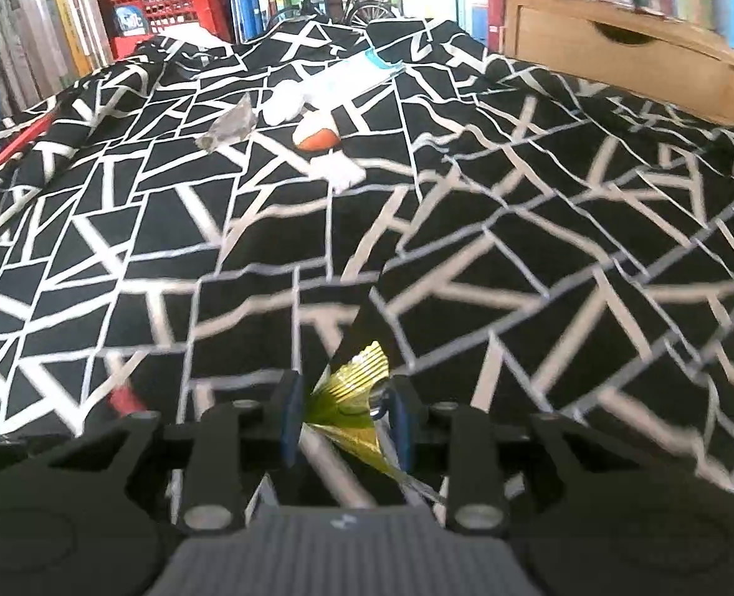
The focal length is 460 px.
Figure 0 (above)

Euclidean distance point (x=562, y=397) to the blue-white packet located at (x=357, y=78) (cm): 39.3
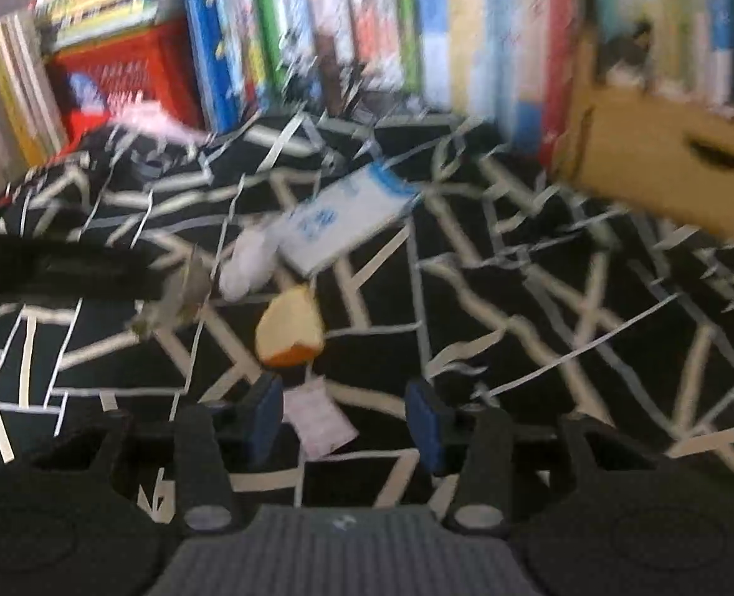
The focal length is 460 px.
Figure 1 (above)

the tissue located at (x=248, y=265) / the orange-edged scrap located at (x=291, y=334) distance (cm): 6.3
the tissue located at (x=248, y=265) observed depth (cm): 30.3
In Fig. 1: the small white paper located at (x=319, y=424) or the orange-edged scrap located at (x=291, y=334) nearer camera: small white paper
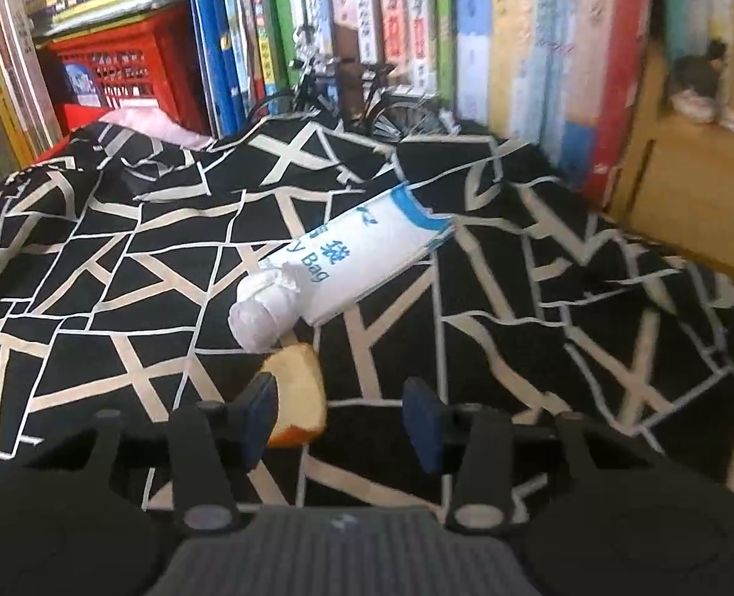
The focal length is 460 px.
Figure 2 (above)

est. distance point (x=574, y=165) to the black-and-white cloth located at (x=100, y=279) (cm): 37.0
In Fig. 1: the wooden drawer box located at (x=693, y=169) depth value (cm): 28.9
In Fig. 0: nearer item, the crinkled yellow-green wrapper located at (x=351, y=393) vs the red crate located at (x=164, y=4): crinkled yellow-green wrapper
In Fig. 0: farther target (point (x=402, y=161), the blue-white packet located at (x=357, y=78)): blue-white packet located at (x=357, y=78)
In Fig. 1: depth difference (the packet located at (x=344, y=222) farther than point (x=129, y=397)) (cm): 9.2
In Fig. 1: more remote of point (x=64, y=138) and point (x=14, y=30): point (x=64, y=138)
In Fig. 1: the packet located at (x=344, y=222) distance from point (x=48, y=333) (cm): 25.1
